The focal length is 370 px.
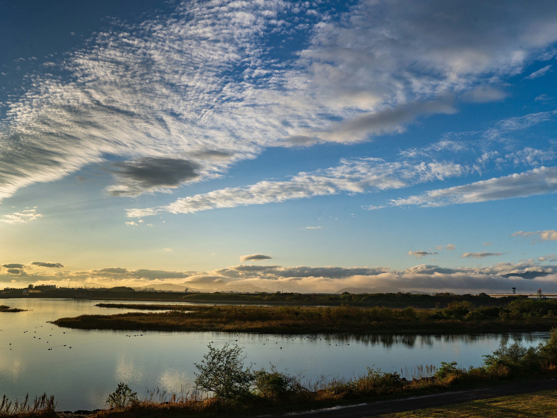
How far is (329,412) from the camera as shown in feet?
62.1

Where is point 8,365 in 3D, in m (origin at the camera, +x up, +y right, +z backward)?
(-16.11, -27.55, -37.15)

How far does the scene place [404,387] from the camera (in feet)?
79.9

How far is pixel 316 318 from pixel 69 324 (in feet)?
160

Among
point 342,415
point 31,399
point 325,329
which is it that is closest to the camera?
point 342,415

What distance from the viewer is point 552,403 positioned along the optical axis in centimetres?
1904

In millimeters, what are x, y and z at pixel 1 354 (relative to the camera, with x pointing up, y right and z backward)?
(-17323, -32722, -42929)

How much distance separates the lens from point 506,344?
53.5 meters

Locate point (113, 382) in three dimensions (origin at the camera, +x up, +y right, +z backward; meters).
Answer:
(-14.79, -14.00, -31.21)

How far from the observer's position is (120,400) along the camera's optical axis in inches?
837

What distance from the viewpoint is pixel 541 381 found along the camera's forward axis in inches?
1010

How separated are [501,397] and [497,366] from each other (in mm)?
8163

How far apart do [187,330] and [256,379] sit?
45237 mm

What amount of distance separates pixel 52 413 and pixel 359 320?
213 ft

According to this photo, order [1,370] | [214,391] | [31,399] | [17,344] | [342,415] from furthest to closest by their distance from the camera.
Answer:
[17,344] > [1,370] > [31,399] > [214,391] > [342,415]

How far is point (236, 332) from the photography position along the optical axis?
64038mm

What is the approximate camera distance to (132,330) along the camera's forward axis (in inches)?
2571

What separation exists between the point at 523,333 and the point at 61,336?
3164 inches

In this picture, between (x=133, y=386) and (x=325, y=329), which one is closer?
(x=133, y=386)

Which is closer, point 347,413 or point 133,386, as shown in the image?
point 347,413

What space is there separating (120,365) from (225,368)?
20503 mm

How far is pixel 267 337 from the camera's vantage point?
59.6m

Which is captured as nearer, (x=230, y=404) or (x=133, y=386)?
(x=230, y=404)
